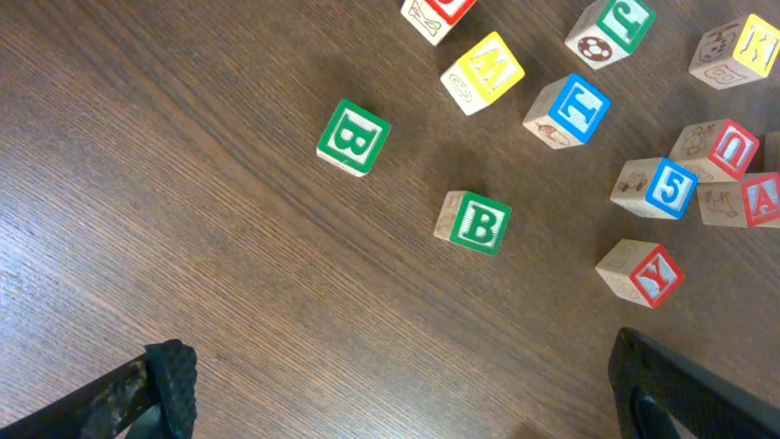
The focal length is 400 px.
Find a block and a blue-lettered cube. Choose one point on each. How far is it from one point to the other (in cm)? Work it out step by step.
Block: pixel (485, 72), depth ≈ 21.6 cm
Blue-lettered cube: pixel (569, 109), depth ≈ 22.5 cm
Gap in the image plane ≈ 5.3 cm
Depth gap = 22.5 - 21.6 = 0.9 cm
Total distance = sqrt(gap in the image plane^2 + depth gap^2) = sqrt(5.3^2 + 0.9^2) = 5.4 cm
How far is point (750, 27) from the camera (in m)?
0.243
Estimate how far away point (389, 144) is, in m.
0.239
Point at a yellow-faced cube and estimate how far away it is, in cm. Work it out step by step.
Pixel: (737, 49)
Edge pixels: (725, 24), (745, 83)
Apparent size = sqrt((745 - 725)^2 + (83 - 24)^2) = 62 px
Real size ≈ 4.0 cm
Distance from the camera = focal length * real size / apparent size = 400 * 4.0 / 62 = 25.8 cm
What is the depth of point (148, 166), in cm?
21.6
